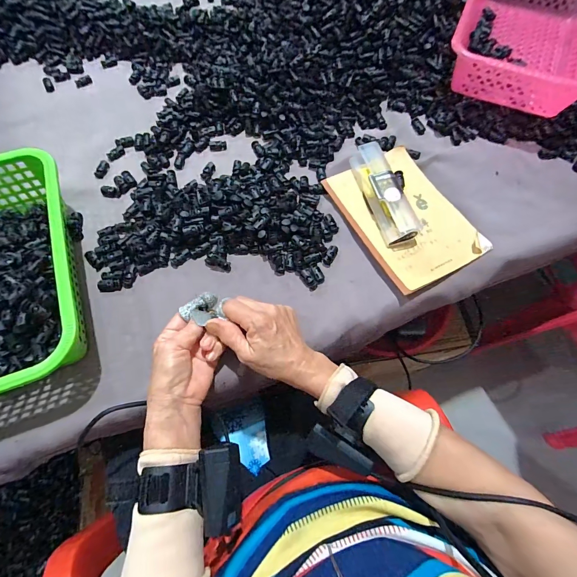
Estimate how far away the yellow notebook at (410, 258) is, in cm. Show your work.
Edges: (346, 170), (431, 284)
Physical size ≈ 19.9 cm
Apparent size = √((431 − 346)² + (284 − 170)²) = 142 px
Focal length ≈ 320 px
Distance from the camera = focal length × physical size / apparent size = 320 × 19.9 / 142 = 44.8 cm
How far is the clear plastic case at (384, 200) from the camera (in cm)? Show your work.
Edges: (361, 145), (406, 241)
Physical size ≈ 14.7 cm
Apparent size = √((406 − 361)² + (241 − 145)²) = 106 px
Distance from the camera = focal length × physical size / apparent size = 320 × 14.7 / 106 = 44.4 cm
